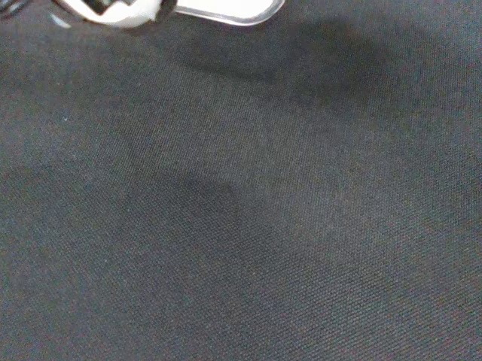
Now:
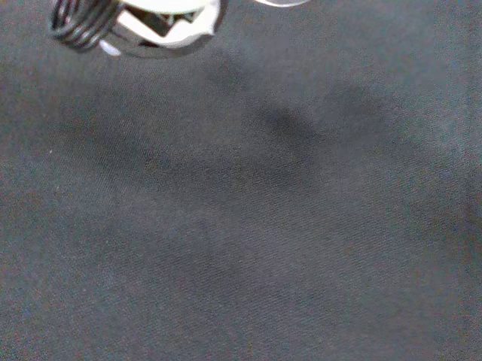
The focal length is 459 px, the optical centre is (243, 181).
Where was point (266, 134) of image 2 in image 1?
[296, 91]
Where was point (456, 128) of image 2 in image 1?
out of view
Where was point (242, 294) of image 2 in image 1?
[275, 264]
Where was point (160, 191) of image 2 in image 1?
[182, 157]
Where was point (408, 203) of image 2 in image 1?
[463, 157]
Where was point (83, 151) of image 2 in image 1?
[100, 118]
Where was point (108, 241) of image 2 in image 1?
[128, 212]
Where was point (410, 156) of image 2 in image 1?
[462, 106]
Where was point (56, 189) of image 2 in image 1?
[73, 159]
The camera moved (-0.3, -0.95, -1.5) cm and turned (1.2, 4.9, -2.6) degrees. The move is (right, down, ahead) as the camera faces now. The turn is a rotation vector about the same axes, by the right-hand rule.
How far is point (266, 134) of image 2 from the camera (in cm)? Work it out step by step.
Match in image 1: (296, 91)
Lens distortion: small
Corrected for the turn = (296, 91) rotated by (-1.2, -4.9, 2.6) degrees = (260, 103)
Shift in y = 103 - 134 = -31 px
Pixels from centre = 103 - 181 = -78 px
Depth = (focal length * move down - pixels from centre * move ahead) / shift = (459 * (-0.95) - (-78) * (-1.5)) / (-31) = (-436.05 - 117) / (-31) = -553.05 / (-31) = 17.8 cm
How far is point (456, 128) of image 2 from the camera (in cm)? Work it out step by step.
Match in image 1: out of view, so can't triangulate
Estimated depth: about 18.4 cm
